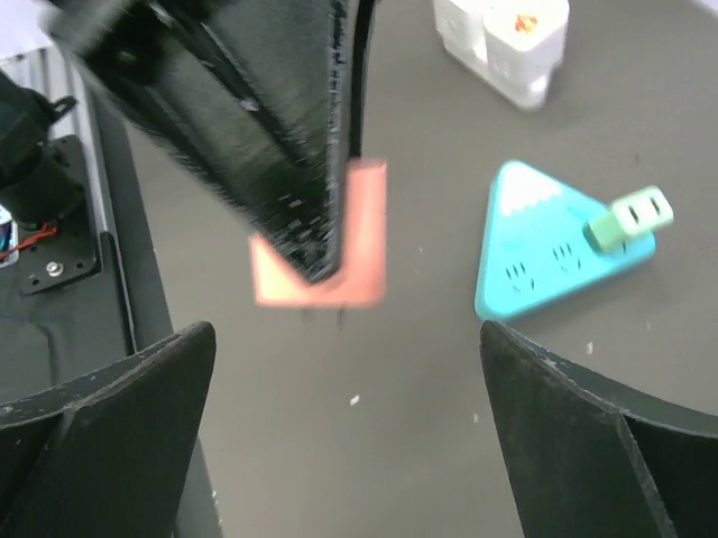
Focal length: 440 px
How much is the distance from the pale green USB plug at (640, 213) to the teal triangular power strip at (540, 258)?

~7.3 cm.

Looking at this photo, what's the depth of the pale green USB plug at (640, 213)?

~30.5 cm.

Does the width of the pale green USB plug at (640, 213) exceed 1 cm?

Yes.

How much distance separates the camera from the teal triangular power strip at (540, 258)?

~34.1 cm.

